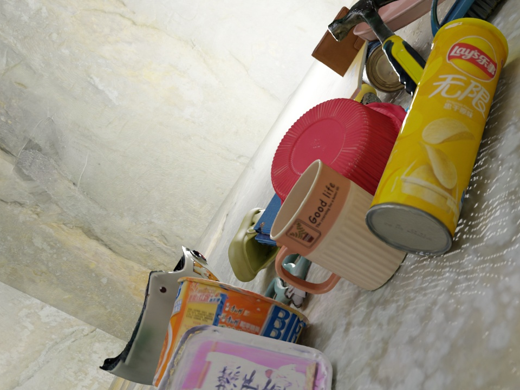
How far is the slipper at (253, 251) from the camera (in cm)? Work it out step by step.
Edges: (252, 208), (252, 279)
True span across the line of sight ≈ 12.4 cm
Apparent span = 279 - 208 = 71 px
Focal length ≈ 500 px
Distance from the camera = focal length * true span / apparent span = 500 * 12.4 / 71 = 87.3 cm
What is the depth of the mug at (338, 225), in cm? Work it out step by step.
Edges: (288, 194), (400, 266)
True span across the line of sight ≈ 12.4 cm
Apparent span = sqrt((400 - 288)^2 + (266 - 194)^2) = 133 px
Distance from the camera = focal length * true span / apparent span = 500 * 12.4 / 133 = 46.6 cm
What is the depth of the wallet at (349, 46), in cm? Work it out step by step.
Edges: (348, 8), (315, 58)
True span across the line of sight ≈ 11.1 cm
Apparent span = sqrt((348 - 315)^2 + (58 - 8)^2) = 60 px
Distance from the camera = focal length * true span / apparent span = 500 * 11.1 / 60 = 92.5 cm
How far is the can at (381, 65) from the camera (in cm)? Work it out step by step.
Edges: (368, 42), (396, 92)
True span across the line of sight ≈ 8.8 cm
Apparent span = sqrt((396 - 368)^2 + (92 - 42)^2) = 57 px
Distance from the camera = focal length * true span / apparent span = 500 * 8.8 / 57 = 77.2 cm
